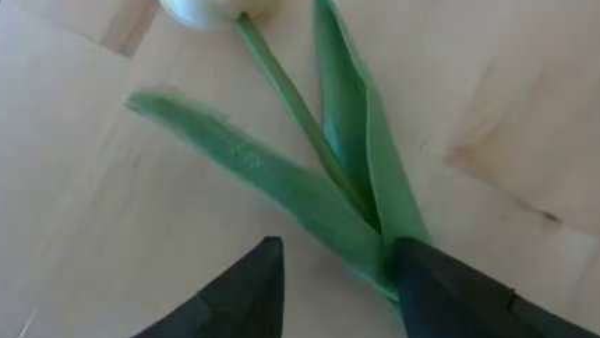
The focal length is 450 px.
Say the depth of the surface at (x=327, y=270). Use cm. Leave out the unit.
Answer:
11.4
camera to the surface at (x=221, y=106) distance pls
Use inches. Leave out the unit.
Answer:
4.7
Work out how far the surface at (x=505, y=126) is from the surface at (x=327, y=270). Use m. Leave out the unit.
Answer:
0.058
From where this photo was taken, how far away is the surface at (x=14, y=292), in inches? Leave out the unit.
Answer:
4.7
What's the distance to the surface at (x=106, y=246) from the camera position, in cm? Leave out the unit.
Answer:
11.8
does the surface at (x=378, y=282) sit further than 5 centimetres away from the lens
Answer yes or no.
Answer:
yes
